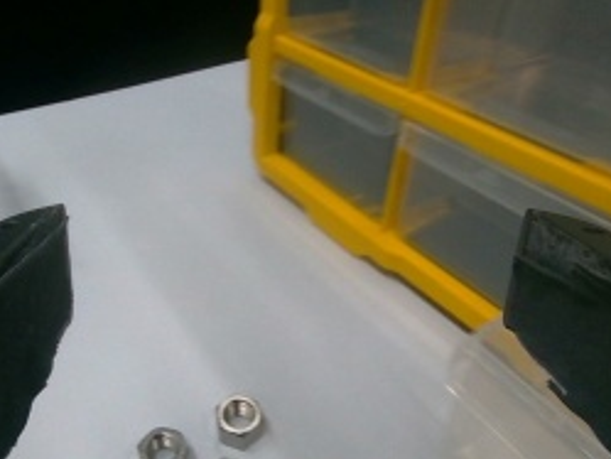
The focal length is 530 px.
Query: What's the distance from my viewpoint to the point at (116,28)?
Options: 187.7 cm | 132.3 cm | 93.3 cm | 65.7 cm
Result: 65.7 cm
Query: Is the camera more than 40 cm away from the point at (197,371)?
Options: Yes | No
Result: No
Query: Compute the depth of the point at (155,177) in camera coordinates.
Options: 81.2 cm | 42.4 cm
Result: 42.4 cm
